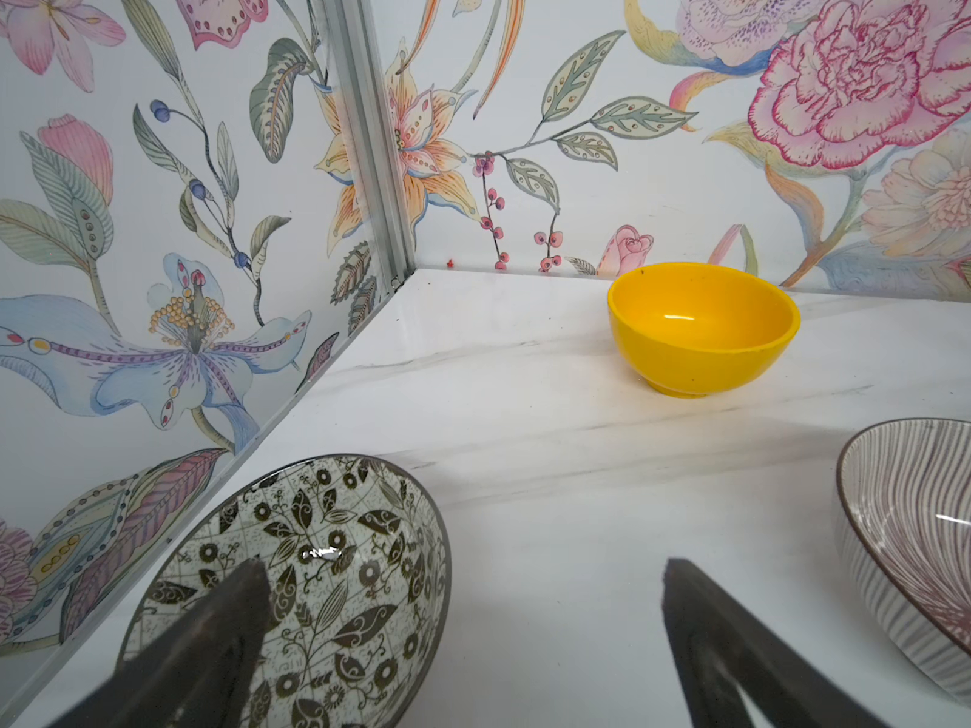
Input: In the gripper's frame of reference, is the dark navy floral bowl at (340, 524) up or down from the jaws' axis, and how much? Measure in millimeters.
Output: Down by 75 millimeters
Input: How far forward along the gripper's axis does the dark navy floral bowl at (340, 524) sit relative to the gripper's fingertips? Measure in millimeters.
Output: 86 millimeters
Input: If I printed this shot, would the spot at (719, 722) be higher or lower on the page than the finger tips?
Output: Lower
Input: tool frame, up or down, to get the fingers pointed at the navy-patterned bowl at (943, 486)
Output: Down
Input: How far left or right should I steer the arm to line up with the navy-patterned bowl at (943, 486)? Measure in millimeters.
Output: Right by 210 millimeters
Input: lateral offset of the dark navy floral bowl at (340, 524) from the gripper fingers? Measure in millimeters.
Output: Left by 61 millimeters
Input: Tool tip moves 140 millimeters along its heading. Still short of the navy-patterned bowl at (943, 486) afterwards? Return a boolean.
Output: False
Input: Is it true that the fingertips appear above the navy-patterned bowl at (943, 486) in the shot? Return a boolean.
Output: False
